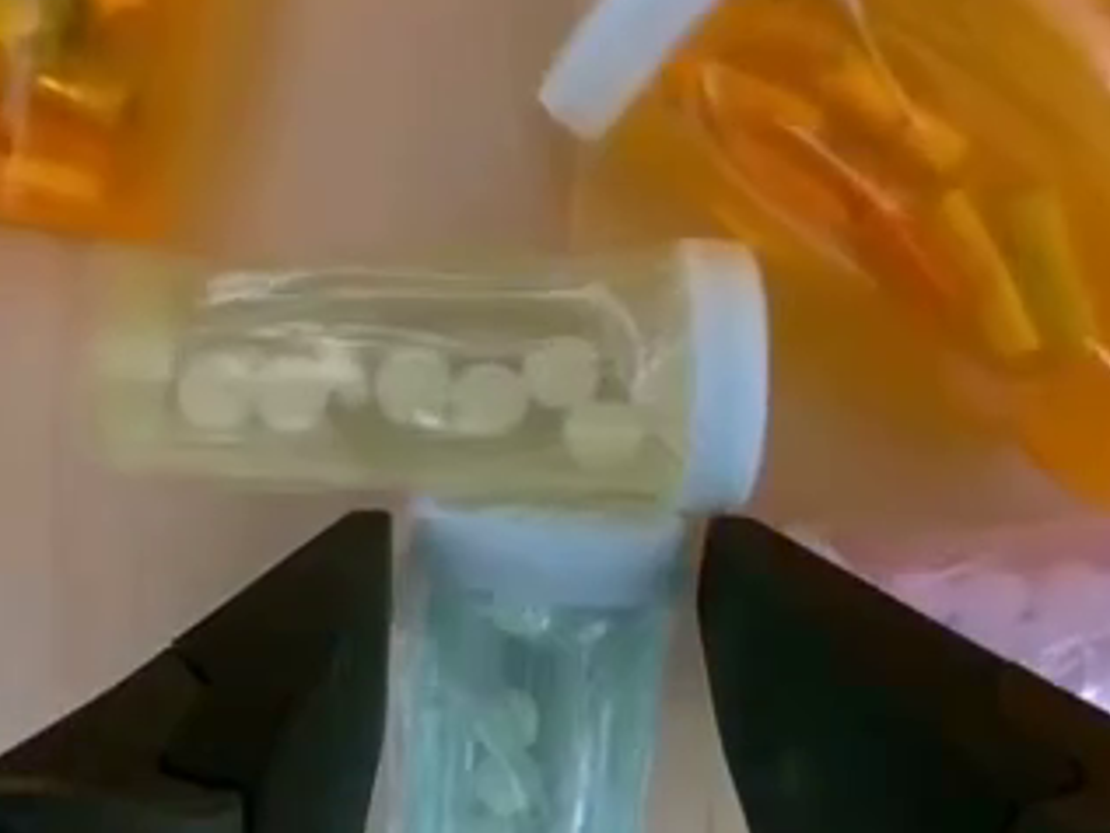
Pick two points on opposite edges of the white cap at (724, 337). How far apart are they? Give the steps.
Physical size ≈ 2.4 cm
Endpoints: (722, 509), (726, 243)
Apparent size = √((726 − 722)² + (509 − 243)²) = 266 px
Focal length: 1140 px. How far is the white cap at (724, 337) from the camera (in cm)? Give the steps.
Distance = focal length × physical size ÷ apparent size = 1140 × 2.4 ÷ 266 = 10.3 cm
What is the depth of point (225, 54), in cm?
11.8
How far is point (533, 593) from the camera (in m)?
0.106
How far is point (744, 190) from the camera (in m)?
0.107
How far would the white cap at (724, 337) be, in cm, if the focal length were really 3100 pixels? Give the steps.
Distance = focal length × physical size ÷ apparent size = 3100 × 2.4 ÷ 266 = 28.0 cm
